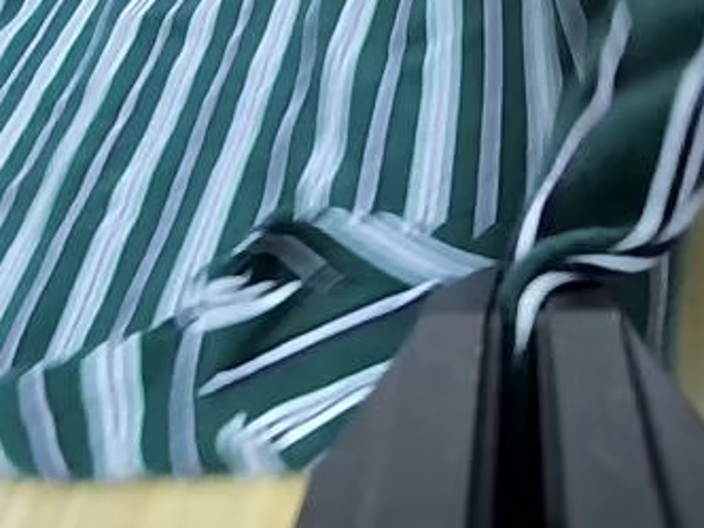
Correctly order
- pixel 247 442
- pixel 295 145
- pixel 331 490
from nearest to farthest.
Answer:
pixel 331 490 < pixel 247 442 < pixel 295 145

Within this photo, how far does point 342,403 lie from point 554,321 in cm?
9.4

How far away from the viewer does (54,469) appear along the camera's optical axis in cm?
19.1

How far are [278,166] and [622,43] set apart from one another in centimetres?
14.5

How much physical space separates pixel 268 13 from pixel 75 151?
0.317 feet

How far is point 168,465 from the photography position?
177 mm

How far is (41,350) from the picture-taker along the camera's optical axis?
0.223 metres

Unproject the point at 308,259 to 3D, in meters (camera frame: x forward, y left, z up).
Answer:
(0.204, 0.013, 0.001)

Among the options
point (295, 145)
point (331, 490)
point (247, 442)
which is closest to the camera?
point (331, 490)

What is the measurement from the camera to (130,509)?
18.1 centimetres

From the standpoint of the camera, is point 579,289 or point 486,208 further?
point 486,208

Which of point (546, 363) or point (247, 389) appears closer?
point (546, 363)

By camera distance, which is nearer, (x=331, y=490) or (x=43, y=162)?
(x=331, y=490)

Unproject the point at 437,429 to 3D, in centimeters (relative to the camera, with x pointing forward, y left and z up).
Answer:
(6.3, -0.9, -1.6)

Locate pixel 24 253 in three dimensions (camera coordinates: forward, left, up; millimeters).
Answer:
(253, 113, 4)

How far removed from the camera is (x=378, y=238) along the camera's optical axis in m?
0.198

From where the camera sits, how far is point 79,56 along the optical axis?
317mm

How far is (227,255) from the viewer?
217 mm

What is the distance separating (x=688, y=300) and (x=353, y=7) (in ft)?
0.599

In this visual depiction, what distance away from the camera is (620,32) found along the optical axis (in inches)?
4.36

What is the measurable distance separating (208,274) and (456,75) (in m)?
0.108

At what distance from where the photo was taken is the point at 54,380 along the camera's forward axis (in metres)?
0.206

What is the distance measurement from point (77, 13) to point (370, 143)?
19.9 centimetres
